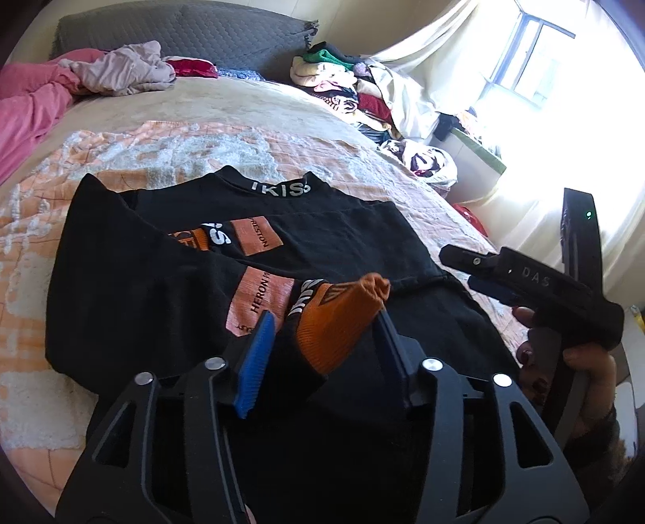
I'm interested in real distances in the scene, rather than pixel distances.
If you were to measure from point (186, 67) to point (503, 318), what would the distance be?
1.767 m

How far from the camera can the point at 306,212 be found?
1.045 feet

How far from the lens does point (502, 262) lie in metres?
0.128

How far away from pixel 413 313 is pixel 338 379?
128 mm

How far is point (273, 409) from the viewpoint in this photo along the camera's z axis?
12.2 centimetres

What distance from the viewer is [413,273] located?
29.6cm

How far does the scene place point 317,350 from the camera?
10.6 centimetres

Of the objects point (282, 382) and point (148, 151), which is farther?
point (148, 151)

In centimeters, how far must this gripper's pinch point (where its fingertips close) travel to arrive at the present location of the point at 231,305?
6.6

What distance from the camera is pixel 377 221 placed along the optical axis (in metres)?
0.354

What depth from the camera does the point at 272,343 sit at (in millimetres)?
111

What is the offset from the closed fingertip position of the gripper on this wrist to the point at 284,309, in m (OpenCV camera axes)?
(-0.027, 0.003, 0.044)

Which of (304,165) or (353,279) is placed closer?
(353,279)

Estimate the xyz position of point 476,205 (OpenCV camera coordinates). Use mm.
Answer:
(1079, -353, 1465)

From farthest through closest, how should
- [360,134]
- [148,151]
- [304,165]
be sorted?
1. [360,134]
2. [304,165]
3. [148,151]

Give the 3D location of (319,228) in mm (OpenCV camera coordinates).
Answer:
(-2, -33, 296)

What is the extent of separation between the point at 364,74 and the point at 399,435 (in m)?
1.953

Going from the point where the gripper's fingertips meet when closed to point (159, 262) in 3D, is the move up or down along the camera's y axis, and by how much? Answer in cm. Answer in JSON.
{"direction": "up", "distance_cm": 3.0}

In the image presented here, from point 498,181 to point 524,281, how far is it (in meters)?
1.657

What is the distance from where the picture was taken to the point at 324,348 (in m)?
0.107

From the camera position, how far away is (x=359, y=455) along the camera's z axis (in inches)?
4.69

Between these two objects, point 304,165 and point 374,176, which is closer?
point 304,165

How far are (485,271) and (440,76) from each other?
2.155m

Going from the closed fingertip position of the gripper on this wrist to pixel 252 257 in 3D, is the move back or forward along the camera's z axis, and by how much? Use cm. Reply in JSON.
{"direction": "forward", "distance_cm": 9.7}

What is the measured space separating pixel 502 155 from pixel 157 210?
203.1cm

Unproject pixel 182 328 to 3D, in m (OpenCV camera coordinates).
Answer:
(-0.091, 0.047, 0.139)

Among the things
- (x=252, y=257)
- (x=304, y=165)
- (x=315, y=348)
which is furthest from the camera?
(x=304, y=165)
